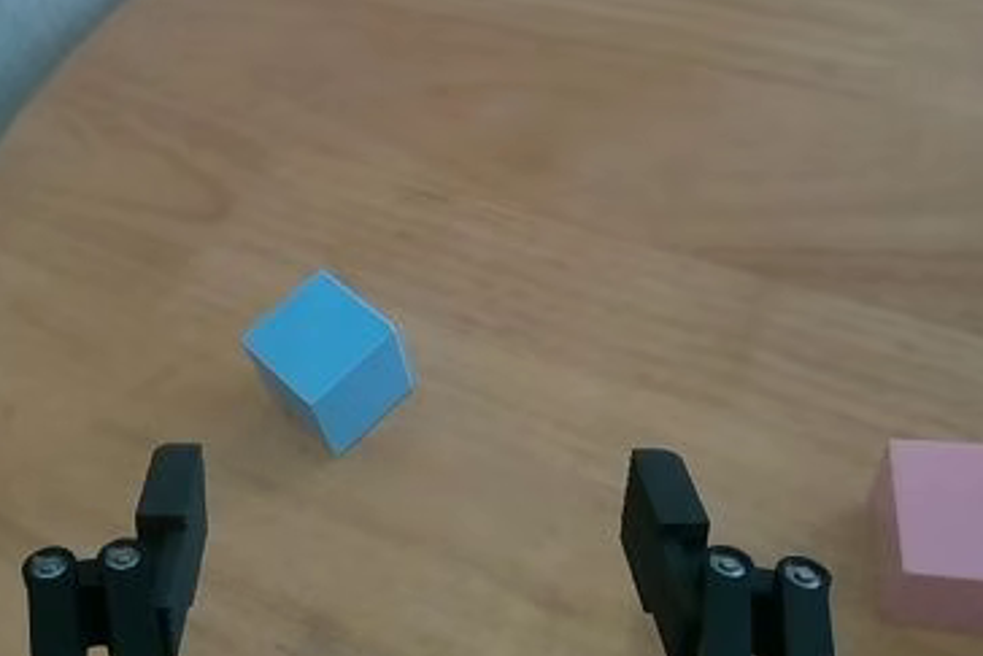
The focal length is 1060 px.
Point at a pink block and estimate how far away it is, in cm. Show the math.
Location: (976, 552)
Endpoints: (973, 444), (973, 630)
Size in the image = 630 - 444 = 186 px
Real size ~ 3.9 cm
Depth = focal length * real size / size in the image = 1060 * 3.9 / 186 = 22.2 cm
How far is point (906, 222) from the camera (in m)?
0.297
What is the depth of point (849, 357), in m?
0.275
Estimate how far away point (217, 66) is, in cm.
40.7
